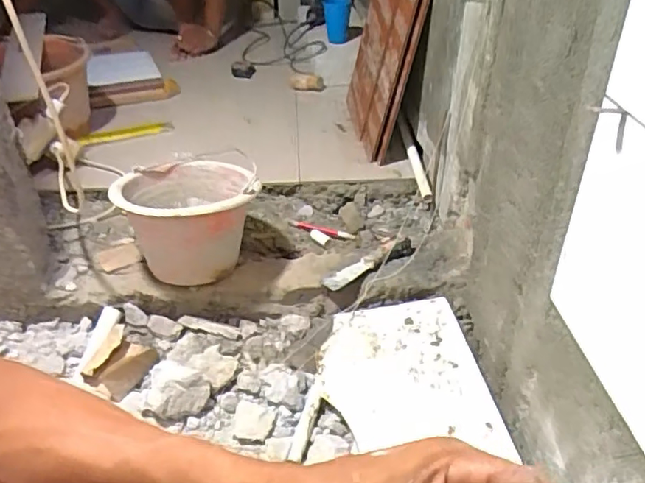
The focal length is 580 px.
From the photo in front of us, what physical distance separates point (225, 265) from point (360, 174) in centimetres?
40.9

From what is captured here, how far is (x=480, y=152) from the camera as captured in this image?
3.021 ft

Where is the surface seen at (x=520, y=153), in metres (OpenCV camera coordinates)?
(0.269, -0.120, 0.784)

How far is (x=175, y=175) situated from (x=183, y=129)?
1.381 feet

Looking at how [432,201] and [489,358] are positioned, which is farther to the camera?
[432,201]

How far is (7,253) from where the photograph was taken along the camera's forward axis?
3.191 ft

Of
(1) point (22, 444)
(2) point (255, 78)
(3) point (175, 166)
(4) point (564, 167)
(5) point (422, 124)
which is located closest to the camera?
(1) point (22, 444)

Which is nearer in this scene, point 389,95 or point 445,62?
point 445,62

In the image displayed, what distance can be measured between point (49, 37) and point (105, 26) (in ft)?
2.241

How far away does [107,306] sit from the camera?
1040mm

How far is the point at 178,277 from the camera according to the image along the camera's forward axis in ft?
3.338

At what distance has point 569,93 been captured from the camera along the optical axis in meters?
0.637

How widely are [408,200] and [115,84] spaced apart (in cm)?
94.3

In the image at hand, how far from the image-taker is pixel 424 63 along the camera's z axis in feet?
3.819

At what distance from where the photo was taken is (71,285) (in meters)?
1.042

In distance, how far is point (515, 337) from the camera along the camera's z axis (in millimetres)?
838

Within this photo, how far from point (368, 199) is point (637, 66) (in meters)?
0.761

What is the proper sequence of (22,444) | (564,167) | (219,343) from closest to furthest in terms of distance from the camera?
(22,444) < (564,167) < (219,343)

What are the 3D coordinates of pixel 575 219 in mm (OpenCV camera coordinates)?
(276, -24, 629)

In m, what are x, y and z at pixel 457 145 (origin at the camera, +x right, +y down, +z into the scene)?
(0.237, -0.169, 1.013)

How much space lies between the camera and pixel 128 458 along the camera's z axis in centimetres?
29.0

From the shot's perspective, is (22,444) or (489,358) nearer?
(22,444)

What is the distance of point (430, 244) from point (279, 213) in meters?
0.342
